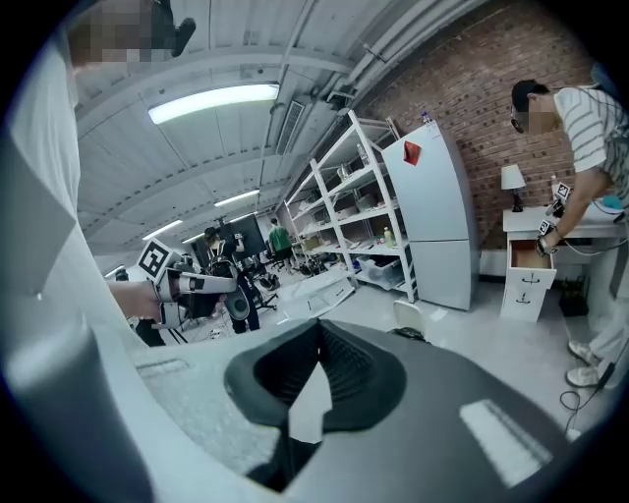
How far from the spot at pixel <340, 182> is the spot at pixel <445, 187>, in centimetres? 196.0
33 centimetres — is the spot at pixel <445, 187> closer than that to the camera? no
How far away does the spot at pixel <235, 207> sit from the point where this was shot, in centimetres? 489.1
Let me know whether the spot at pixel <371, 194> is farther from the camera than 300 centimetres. no
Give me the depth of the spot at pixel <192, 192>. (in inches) 107.9
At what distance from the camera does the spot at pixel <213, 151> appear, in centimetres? 193.8
